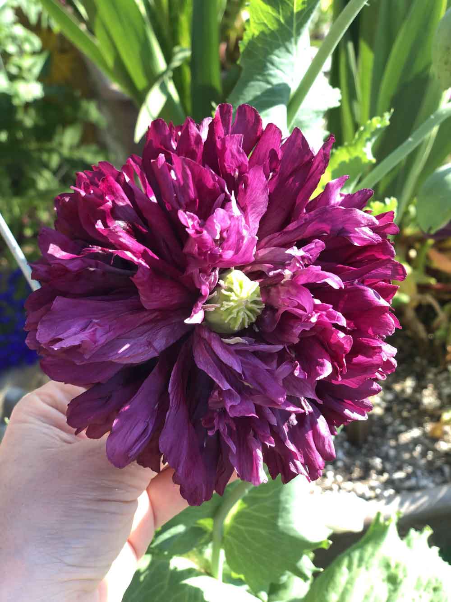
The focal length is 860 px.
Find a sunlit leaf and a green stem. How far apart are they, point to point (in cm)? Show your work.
Sunlit leaf: at (272, 535), depth ~ 34.2 cm
Green stem: at (220, 525), depth ~ 33.6 cm
Offset in the image plane ~ 2.1 cm
Depth offset = 34.2 - 33.6 = 0.6 cm
Distance = sqrt(offset in the image plane**2 + depth offset**2) = sqrt(2.1**2 + 0.6**2) = 2.2 cm
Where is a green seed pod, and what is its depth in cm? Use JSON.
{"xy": [234, 303], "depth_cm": 24.3}
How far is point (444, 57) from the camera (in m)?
0.28
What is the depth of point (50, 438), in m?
0.29
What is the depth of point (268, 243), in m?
0.25
